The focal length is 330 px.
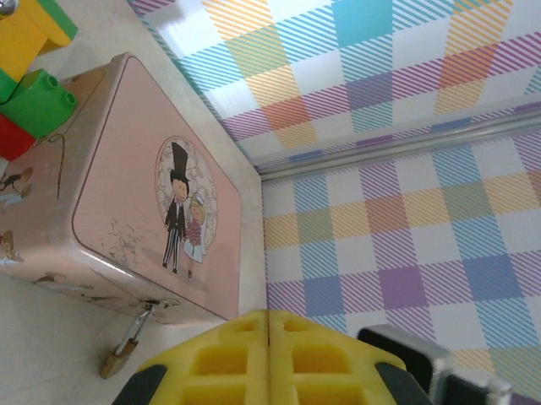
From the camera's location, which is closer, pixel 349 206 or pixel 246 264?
pixel 246 264

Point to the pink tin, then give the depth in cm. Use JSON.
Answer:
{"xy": [127, 202], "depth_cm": 23.6}

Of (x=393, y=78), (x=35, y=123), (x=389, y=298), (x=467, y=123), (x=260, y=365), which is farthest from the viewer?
(x=467, y=123)

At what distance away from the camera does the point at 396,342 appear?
6.40 inches

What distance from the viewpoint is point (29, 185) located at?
0.721 feet

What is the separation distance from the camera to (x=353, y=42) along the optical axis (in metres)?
0.556

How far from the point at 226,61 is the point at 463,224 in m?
0.612

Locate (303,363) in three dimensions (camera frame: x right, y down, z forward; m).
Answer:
(0.008, 0.034, 0.070)

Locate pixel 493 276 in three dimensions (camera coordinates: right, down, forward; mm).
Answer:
(472, 151, 682)

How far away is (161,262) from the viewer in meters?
0.262

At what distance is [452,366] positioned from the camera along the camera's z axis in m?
0.150

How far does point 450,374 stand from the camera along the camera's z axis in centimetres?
14.8

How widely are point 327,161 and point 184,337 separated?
1.952 ft

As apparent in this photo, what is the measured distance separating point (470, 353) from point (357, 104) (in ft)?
1.806

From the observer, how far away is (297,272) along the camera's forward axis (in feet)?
2.688

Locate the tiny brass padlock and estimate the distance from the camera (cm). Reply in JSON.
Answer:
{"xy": [118, 358], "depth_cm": 28.2}

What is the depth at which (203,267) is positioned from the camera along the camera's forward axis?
1.070 ft

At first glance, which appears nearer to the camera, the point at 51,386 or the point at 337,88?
the point at 51,386

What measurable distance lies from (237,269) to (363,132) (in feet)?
1.767
